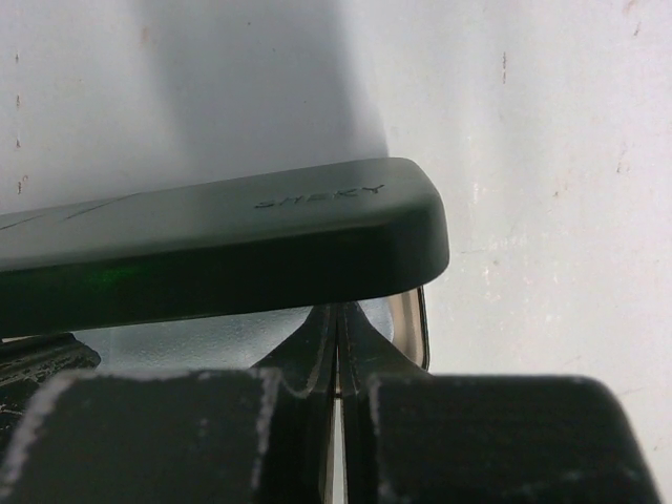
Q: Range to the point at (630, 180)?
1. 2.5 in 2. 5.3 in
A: 2.
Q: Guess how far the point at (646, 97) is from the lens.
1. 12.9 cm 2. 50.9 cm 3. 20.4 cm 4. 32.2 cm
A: 1.
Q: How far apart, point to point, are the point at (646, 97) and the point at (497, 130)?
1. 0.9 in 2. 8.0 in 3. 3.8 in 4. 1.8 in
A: 4.
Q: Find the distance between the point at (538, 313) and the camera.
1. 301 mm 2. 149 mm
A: 2.
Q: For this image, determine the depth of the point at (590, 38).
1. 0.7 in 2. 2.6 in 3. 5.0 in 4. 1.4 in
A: 3.
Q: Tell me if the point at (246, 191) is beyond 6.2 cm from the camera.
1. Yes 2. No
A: 1.
